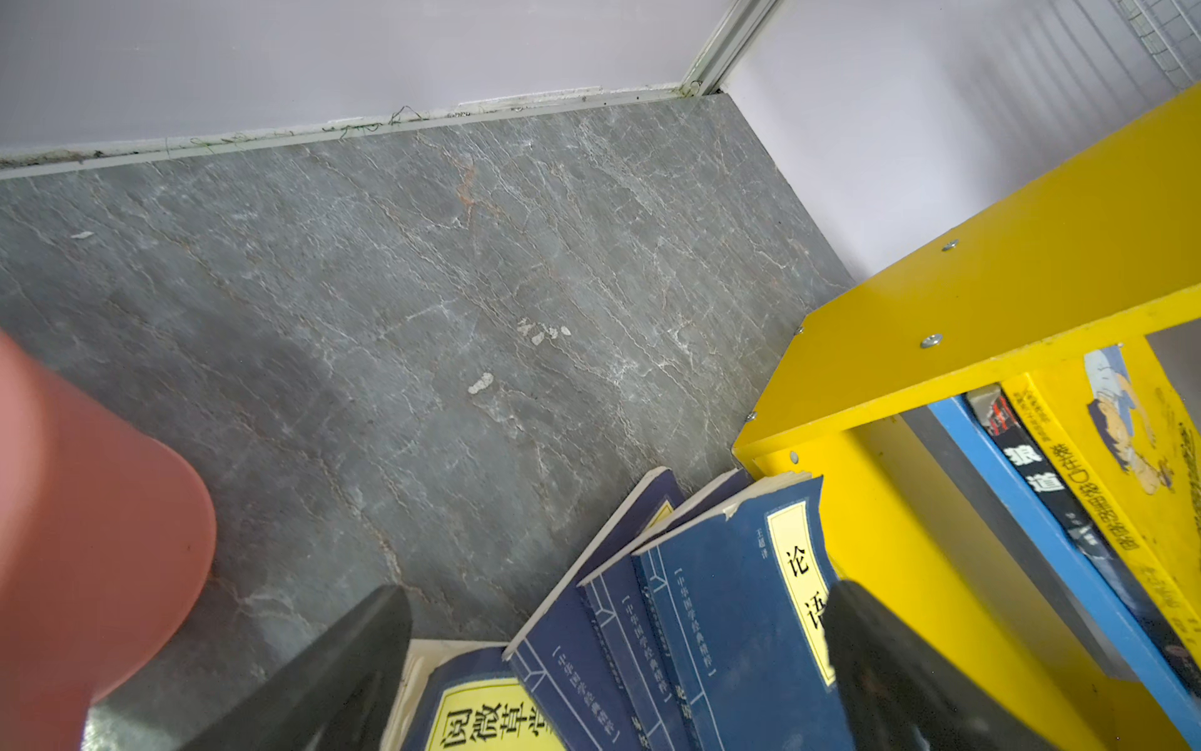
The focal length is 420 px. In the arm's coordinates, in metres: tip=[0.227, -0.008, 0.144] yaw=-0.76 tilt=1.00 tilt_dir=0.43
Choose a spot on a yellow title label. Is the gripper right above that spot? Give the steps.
Yellow title label: at (790, 520)
Going straight down, the gripper lands at: (459, 595)
Offset right in the picture ≈ 0.179 m
Offset up in the picture ≈ 0.036 m
Picture right, in the arm's axes = (cos(yaw), sin(yaw)) = (cos(-0.76), sin(-0.76)) = (0.725, -0.689)
Picture up, in the arm's axes = (-sin(yaw), cos(yaw)) = (0.689, 0.725)
Move = offset right × picture right + offset up × picture up = 0.179 × (0.725, -0.689) + 0.036 × (0.689, 0.725) = (0.155, -0.097) m
Target = tip + move = (0.227, -0.008) + (0.155, -0.097) = (0.382, -0.105) m
Length of the move = √(0.155² + (-0.097)²) = 0.183 m
Lined up (within 0.02 m)? 0.183 ≥ 0.02, so no
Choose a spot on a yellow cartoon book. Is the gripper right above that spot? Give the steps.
Yellow cartoon book: at (1103, 413)
Going straight down, the gripper lands at: (459, 595)
Offset right in the picture ≈ 0.274 m
Offset up in the picture ≈ 0.078 m
Picture right, in the arm's axes = (cos(yaw), sin(yaw)) = (cos(-0.76), sin(-0.76)) = (0.725, -0.689)
Picture up, in the arm's axes = (-sin(yaw), cos(yaw)) = (0.689, 0.725)
Move = offset right × picture right + offset up × picture up = 0.274 × (0.725, -0.689) + 0.078 × (0.689, 0.725) = (0.252, -0.132) m
Target = tip + move = (0.227, -0.008) + (0.252, -0.132) = (0.479, -0.140) m
Length of the move = √(0.252² + (-0.132)²) = 0.284 m
Lined up (within 0.02 m)? 0.284 ≥ 0.02, so no
